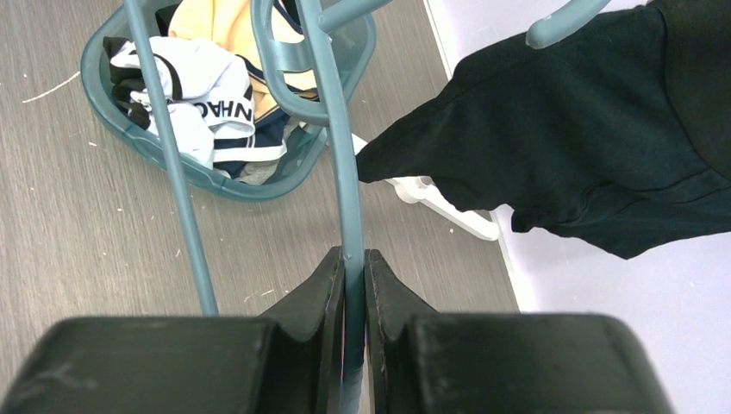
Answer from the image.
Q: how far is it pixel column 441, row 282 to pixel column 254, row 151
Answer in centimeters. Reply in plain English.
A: The estimated distance from pixel column 254, row 151 to pixel column 441, row 282 is 35.4cm.
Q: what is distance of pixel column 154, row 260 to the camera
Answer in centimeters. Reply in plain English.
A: From where the picture was taken, pixel column 154, row 260 is about 41.2cm away.
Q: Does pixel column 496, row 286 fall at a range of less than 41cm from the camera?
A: no
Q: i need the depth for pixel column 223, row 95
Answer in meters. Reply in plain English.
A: Seen from the camera, pixel column 223, row 95 lies at a depth of 0.401m.
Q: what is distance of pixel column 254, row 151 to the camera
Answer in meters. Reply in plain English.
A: In this image, the depth of pixel column 254, row 151 is roughly 0.450m.
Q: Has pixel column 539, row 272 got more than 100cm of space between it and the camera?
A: no
